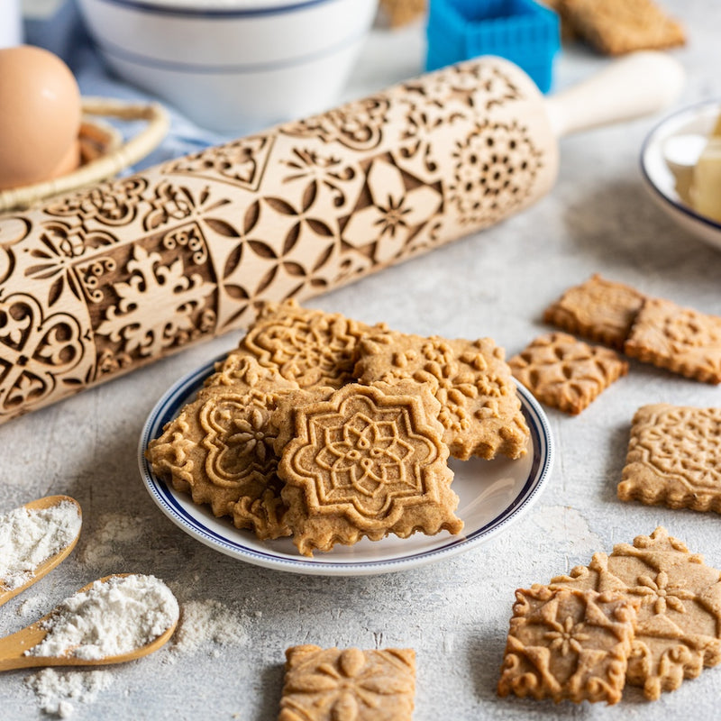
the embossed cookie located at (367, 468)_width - 6.0 centimetres
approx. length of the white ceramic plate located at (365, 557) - 13.8 centimetres
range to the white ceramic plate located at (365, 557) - 49.4 centimetres
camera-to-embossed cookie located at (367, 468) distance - 49.6 centimetres
